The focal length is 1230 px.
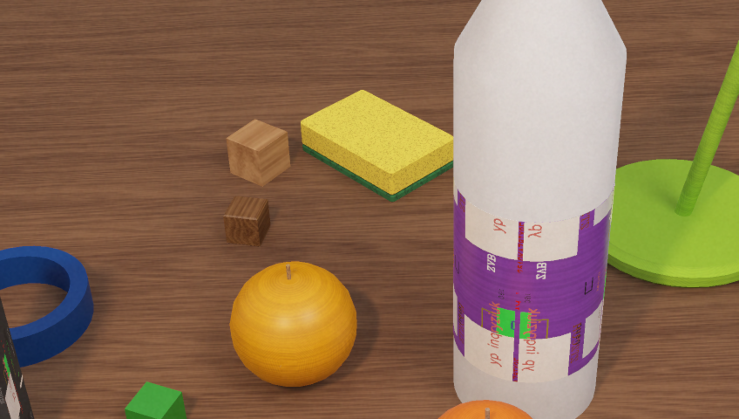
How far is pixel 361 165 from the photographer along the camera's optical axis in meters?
0.93

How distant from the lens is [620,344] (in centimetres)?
79.1

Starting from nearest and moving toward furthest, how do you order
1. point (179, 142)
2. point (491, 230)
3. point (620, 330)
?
point (491, 230)
point (620, 330)
point (179, 142)

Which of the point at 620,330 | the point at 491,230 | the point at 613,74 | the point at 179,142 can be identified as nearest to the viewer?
the point at 613,74

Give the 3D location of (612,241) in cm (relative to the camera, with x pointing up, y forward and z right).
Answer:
(-2.2, 84.9, 16.8)

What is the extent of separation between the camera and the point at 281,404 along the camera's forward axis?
75.9 centimetres

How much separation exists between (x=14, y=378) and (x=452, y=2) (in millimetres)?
639

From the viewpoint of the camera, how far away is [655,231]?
855 millimetres

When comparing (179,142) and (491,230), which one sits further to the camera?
(179,142)

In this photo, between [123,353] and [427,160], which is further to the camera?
[427,160]

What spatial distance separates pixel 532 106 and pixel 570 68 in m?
0.03

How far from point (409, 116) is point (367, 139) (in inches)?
1.79

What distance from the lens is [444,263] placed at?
86.5 cm

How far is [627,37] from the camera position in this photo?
1122mm

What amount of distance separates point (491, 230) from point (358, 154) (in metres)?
0.29

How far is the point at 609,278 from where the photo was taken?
0.84m

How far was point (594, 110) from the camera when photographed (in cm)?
61.0

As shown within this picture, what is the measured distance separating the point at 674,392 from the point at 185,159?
1.428 feet

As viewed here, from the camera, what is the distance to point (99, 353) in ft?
2.63

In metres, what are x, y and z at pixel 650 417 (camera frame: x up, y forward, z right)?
(-0.125, 0.737, 0.169)

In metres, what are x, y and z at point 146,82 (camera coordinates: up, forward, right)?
(0.112, 1.089, -0.197)

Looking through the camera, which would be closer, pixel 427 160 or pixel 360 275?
pixel 360 275

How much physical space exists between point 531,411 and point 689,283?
172 mm
